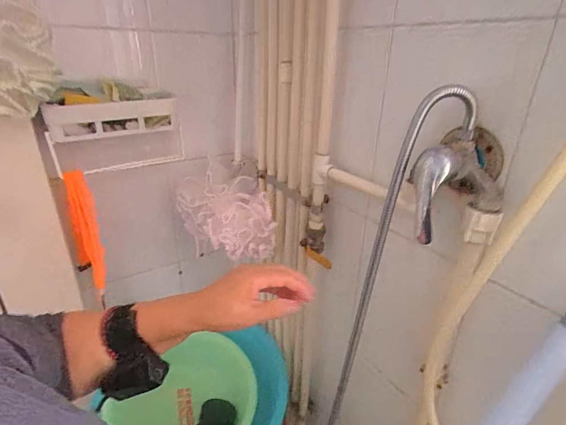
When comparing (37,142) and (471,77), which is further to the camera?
(37,142)

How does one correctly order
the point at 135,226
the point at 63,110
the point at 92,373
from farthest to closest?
the point at 135,226, the point at 63,110, the point at 92,373

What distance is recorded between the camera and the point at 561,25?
342 millimetres

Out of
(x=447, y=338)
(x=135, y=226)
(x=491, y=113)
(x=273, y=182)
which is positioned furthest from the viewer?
(x=135, y=226)

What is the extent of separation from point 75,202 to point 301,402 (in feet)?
2.412

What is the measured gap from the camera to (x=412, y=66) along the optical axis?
477mm

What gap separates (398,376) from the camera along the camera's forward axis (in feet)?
2.151

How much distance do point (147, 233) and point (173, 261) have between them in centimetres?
11.0

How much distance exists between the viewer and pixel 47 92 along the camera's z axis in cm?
53.4

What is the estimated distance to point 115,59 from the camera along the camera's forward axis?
955mm

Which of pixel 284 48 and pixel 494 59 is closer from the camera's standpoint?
pixel 494 59

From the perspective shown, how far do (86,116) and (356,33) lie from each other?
52.6 centimetres

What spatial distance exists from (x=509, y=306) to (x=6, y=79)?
0.778m

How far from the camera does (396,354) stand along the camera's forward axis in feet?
2.184

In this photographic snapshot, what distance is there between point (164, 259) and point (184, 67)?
62.1 cm

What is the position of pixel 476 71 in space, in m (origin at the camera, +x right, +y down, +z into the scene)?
(0.242, -0.176, 0.430)

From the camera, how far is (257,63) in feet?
3.018

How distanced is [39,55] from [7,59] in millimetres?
41

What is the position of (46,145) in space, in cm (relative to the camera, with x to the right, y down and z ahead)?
(-46.6, -13.2, 67.7)

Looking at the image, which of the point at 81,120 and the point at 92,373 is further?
the point at 81,120

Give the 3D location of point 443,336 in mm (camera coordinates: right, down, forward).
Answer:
(232, 178, 496)

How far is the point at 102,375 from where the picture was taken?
1.255 ft

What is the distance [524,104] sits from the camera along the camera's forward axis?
389mm
